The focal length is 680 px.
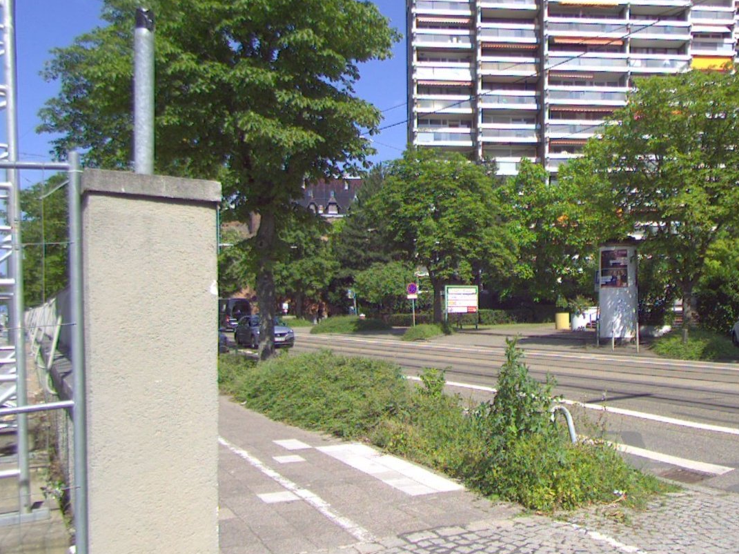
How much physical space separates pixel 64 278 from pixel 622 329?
26.1 metres

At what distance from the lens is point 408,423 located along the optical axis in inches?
329

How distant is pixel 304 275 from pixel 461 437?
5685cm

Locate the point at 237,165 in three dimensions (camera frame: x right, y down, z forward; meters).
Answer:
(-2.56, -2.10, 14.08)

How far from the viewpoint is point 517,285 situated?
50.5m

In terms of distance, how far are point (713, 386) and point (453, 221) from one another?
85.7 ft

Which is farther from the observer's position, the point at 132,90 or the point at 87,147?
the point at 87,147

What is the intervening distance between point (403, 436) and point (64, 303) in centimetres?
533

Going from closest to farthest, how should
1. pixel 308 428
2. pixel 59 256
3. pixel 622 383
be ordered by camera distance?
1. pixel 59 256
2. pixel 308 428
3. pixel 622 383

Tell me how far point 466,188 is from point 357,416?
105 ft

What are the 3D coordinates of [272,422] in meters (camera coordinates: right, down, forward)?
(-1.29, 1.89, 9.24)

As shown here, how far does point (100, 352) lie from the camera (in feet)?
8.86

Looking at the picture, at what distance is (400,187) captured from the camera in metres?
39.8

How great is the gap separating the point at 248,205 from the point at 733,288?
70.3 ft

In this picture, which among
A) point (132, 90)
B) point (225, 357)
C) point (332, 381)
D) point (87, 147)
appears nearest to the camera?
point (132, 90)

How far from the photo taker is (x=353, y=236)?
63326mm

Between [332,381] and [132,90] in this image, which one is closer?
[132,90]

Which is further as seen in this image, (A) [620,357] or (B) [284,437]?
(A) [620,357]

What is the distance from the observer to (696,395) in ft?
35.3

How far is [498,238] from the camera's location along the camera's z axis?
39.9m

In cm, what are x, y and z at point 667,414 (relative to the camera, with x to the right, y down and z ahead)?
(426, 189, 920)

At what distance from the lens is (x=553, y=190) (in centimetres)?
4637

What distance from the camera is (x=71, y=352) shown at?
2.68 meters
